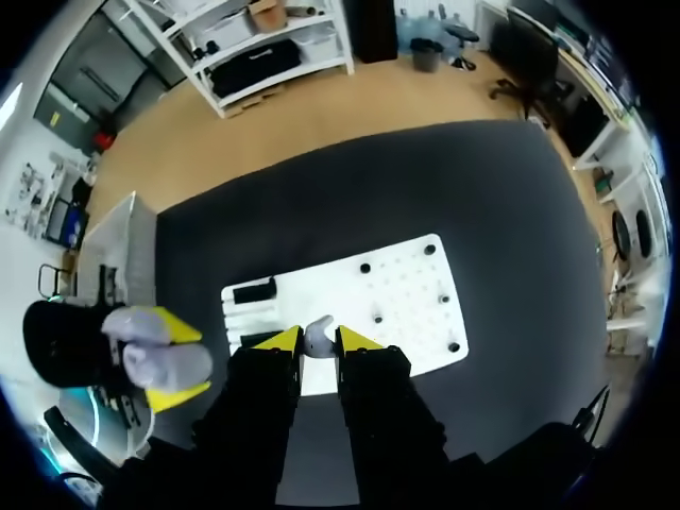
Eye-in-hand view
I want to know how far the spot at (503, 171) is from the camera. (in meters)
0.258 m.
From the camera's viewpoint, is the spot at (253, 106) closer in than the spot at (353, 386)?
No.
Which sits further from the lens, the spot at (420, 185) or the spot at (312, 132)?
The spot at (312, 132).
